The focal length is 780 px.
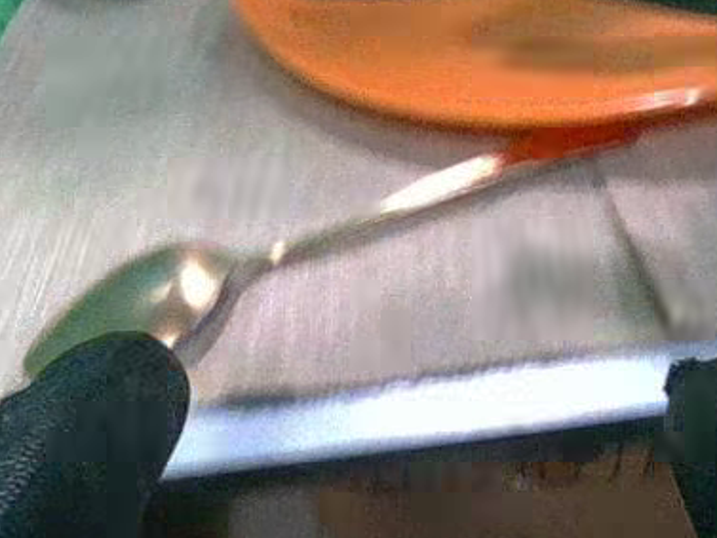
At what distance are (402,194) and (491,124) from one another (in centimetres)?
3.4

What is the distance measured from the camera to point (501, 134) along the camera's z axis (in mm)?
236

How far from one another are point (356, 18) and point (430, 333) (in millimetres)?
143

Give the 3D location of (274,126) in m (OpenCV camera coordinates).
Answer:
(-0.028, -0.048, 0.266)

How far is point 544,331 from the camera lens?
0.194 metres

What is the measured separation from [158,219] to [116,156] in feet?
0.132

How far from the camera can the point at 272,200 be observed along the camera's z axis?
242mm

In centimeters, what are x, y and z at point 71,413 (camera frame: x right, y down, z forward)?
(-2.8, 1.4, 7.4)

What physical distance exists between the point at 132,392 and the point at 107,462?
11 millimetres

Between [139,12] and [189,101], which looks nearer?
[189,101]

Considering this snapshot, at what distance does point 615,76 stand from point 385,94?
0.231 ft

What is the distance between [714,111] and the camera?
231 millimetres

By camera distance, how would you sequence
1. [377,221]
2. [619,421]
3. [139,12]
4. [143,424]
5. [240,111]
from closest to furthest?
[143,424], [619,421], [377,221], [240,111], [139,12]

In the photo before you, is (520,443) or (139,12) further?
(139,12)

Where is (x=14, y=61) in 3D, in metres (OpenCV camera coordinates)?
(-0.144, -0.087, 0.328)

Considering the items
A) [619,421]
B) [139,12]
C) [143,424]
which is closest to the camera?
[143,424]

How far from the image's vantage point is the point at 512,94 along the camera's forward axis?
24.4 cm

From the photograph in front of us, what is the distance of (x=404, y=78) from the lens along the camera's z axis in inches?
10.05

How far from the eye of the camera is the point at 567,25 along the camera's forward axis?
0.875ft

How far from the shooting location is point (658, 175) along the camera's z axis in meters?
0.220

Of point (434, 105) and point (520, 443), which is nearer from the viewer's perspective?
point (520, 443)

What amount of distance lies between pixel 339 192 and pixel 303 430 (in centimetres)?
8.0

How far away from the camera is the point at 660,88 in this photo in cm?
22.6
